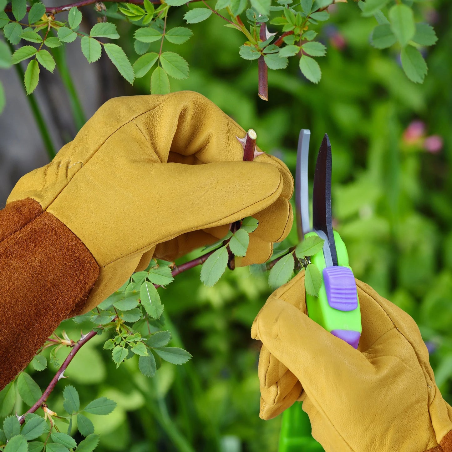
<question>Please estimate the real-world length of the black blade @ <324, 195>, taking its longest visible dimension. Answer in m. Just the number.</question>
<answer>0.076</answer>
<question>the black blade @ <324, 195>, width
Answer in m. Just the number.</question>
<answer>0.010</answer>
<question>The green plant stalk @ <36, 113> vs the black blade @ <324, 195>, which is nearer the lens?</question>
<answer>black blade</answer>
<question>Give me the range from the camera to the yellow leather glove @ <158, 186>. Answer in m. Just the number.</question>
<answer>0.360</answer>
